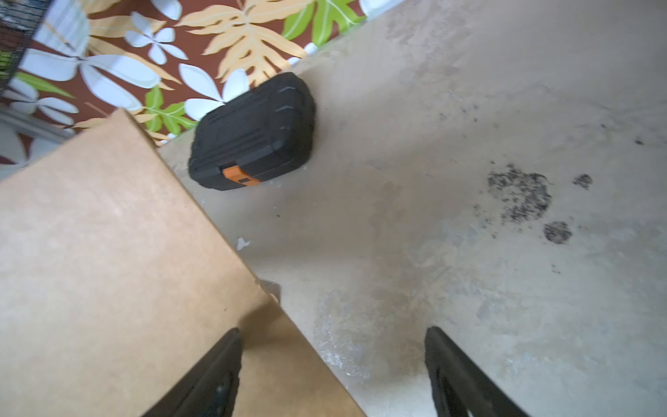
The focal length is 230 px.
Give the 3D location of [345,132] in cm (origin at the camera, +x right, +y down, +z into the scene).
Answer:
(2.1, -10.8, 36.2)

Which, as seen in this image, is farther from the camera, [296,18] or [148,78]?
[148,78]

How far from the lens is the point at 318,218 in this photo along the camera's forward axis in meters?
0.341

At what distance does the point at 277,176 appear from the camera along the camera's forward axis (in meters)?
0.399

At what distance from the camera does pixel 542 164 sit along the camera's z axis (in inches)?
9.01

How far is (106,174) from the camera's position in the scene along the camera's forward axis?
0.086 metres

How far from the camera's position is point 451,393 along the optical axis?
80 millimetres

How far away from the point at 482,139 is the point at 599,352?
0.196 metres

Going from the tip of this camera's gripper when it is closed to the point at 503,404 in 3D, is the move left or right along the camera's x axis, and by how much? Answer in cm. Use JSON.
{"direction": "right", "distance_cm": 4.3}

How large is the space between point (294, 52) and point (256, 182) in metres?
0.272

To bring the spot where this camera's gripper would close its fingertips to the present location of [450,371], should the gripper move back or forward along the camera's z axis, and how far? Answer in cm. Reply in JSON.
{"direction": "back", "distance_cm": 1.9}

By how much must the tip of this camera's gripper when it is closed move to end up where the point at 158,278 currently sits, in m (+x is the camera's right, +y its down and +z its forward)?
(-0.072, -0.024, 0.001)

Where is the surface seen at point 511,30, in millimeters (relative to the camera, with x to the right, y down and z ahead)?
(216, -200, 282)

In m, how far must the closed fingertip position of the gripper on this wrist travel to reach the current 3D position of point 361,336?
0.193

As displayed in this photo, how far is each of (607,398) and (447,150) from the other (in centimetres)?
23.0

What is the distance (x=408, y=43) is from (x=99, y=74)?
0.657 meters

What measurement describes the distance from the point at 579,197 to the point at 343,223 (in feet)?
0.772

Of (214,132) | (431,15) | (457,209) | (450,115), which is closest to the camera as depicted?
(457,209)

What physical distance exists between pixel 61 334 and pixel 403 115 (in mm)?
349

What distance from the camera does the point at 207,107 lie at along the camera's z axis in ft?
2.033

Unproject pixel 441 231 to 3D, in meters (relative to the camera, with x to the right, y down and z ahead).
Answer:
(0.120, 0.025, 0.256)

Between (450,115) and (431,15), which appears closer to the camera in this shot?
(450,115)

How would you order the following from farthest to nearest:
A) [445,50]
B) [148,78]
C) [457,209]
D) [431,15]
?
[148,78], [431,15], [445,50], [457,209]

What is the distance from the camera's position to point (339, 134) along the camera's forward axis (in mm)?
366

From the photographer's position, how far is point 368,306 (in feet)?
0.888

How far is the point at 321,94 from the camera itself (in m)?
0.411
